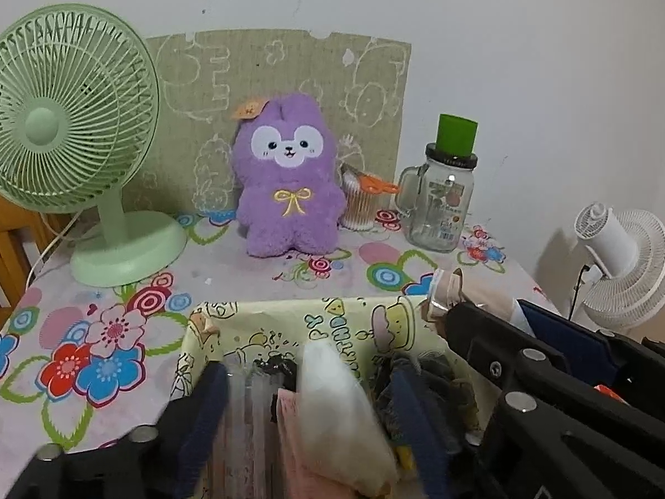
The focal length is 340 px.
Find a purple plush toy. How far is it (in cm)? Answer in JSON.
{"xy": [286, 178], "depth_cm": 39.4}
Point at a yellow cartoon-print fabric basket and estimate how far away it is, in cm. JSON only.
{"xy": [283, 316], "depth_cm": 21.0}
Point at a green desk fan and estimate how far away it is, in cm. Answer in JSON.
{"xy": [63, 114], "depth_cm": 20.9}
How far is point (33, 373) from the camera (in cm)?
24.9
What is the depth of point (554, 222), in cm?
63.9
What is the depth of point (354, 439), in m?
0.160
